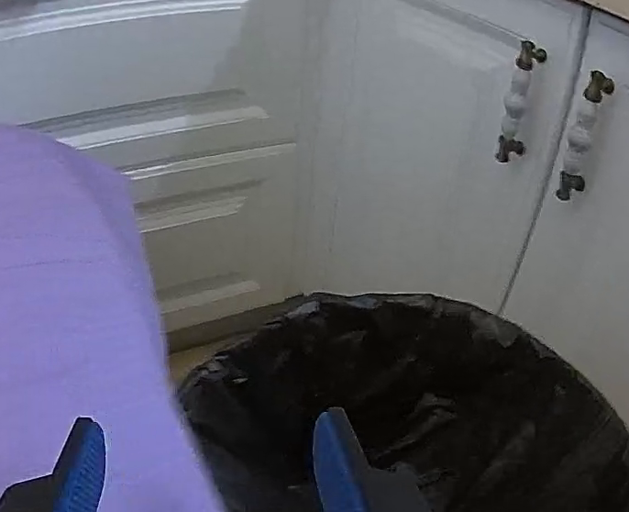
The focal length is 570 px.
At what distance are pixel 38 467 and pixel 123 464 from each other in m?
0.028

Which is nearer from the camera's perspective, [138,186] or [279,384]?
[279,384]

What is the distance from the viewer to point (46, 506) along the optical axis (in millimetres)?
78

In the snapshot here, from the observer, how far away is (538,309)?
0.537m

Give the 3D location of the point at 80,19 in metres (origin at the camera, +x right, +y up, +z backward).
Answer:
(-0.259, 0.280, -0.571)

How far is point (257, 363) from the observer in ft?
1.072

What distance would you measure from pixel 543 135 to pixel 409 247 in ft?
0.854

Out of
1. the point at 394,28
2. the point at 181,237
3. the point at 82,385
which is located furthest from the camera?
the point at 181,237

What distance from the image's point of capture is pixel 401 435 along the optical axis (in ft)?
1.222

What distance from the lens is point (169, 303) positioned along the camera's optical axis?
35.34 inches

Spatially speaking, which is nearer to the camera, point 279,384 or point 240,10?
point 279,384

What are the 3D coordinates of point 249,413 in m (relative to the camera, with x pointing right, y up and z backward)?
(-0.037, -0.094, -0.325)

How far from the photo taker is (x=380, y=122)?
69.2cm

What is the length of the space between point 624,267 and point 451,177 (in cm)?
22.9

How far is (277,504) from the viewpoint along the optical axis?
32.6cm

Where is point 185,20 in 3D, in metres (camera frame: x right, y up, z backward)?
(-0.148, 0.292, -0.638)

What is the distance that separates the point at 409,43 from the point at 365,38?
8.4cm

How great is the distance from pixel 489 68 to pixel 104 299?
1.472 feet

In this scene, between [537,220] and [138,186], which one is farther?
[138,186]

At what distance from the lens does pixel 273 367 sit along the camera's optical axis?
0.336 metres

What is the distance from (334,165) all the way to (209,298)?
1.030 feet

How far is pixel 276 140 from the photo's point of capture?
2.659ft

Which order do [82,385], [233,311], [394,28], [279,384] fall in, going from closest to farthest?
[82,385]
[279,384]
[394,28]
[233,311]
